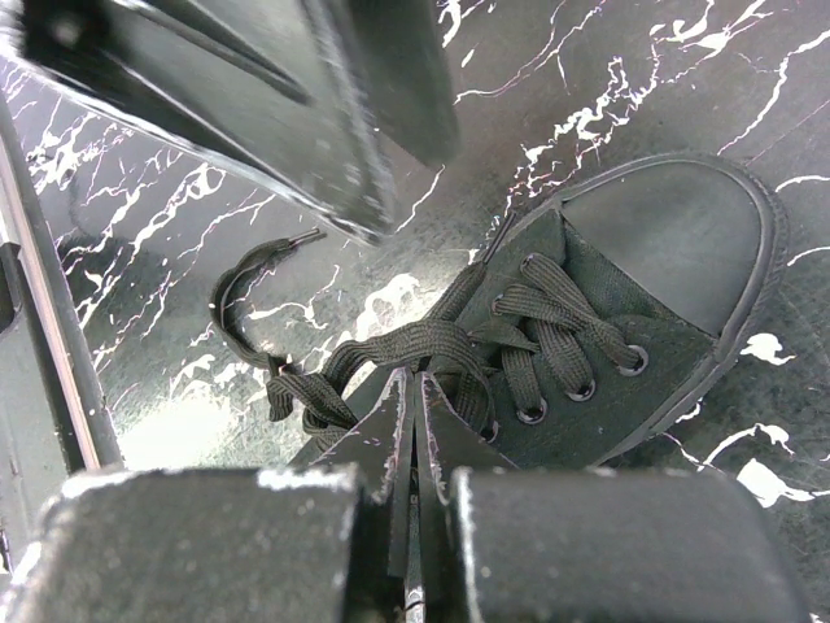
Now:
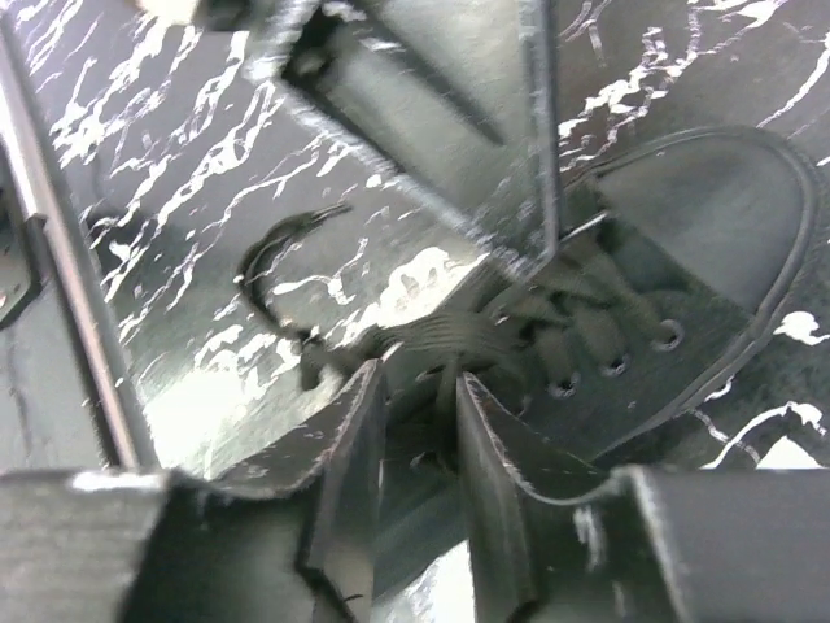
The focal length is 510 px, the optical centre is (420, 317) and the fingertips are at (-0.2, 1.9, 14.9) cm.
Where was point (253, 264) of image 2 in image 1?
[227, 291]
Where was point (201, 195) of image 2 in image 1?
[176, 222]
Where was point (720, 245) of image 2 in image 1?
[682, 269]
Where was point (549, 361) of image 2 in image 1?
[517, 387]
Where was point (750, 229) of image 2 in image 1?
[710, 253]
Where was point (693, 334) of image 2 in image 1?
[658, 358]
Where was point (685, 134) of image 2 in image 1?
[647, 160]
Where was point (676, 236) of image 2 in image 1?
[638, 261]
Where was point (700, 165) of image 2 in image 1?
[662, 191]
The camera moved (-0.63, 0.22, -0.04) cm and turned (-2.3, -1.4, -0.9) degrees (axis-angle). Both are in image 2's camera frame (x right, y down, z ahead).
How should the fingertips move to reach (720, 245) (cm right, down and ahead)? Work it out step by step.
Match in image 1: (682, 269)
Lens distortion: small
With the camera's turn undone = (682, 269) rotated by (2.3, 1.4, 0.9) degrees = (700, 252)
Shift in x = 700 - 720 = -20 px
Pixels from centre = 700 - 420 = 280 px
Depth = (focal length · move right - pixels from centre · move ahead) / shift = (510 · (-0.63) - 280 · (-0.04)) / (-20) = (-321.3 - (-11.2)) / (-20) = -310.1 / (-20) = 15.5 cm
Right of the camera = (x - centre x) · depth / focal length = (720 - 420) · 15.5 / 510 = 9.1 cm
Down from the camera = (y - centre y) · depth / focal length = (245 - 317) · 15.5 / 510 = -2.2 cm
Offset = (right, down, depth) - fingertips = (9.1, -2.2, 15.5) - (-0.2, 1.9, 14.9) = (9.3, -4.1, 0.6) cm
Between the fingers? no
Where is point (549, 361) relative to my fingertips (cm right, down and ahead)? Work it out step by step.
Match in image 1: (517, 387)
Lens distortion: small
With the camera's turn undone = (517, 387) rotated by (2.3, 1.4, 0.9) degrees = (529, 368)
Shift in x = 529 - 549 = -20 px
Pixels from centre = 529 - 420 = 109 px
Depth = (focal length · move right - pixels from centre · move ahead) / shift = (510 · (-0.63) - 109 · (-0.04)) / (-20) = (-321.3 - (-4.36)) / (-20) = -316.94 / (-20) = 15.8 cm
Right of the camera = (x - centre x) · depth / focal length = (549 - 420) · 15.8 / 510 = 4.0 cm
Down from the camera = (y - centre y) · depth / focal length = (361 - 317) · 15.8 / 510 = 1.4 cm
Offset = (right, down, depth) - fingertips = (4.0, 1.4, 15.8) - (-0.2, 1.9, 14.9) = (4.2, -0.5, 0.9) cm
Between the fingers? maybe
